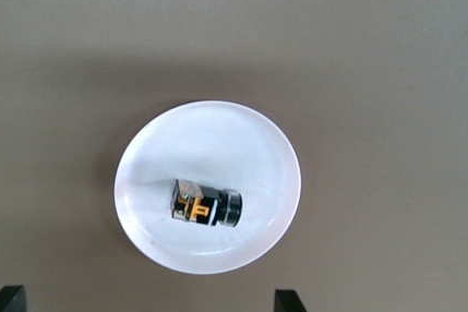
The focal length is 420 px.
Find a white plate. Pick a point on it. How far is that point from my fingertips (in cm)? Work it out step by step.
Where the fingertips would meet: at (153, 299), depth: about 16.4 cm
White plate: at (212, 143), depth: about 41.9 cm
Ahead = object depth - fingertip depth = 41.9 - 16.4 = 25.5 cm
Right of the fingertips: about 4.1 cm
Down from the fingertips: about -6.2 cm
Total distance = sqrt(ahead^2 + right^2 + down^2) = sqrt(25.5^2 + 4.1^2 + (-6.2)^2) = 26.6 cm
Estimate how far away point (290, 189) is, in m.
0.427
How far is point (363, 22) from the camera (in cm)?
39.6
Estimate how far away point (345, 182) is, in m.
0.443
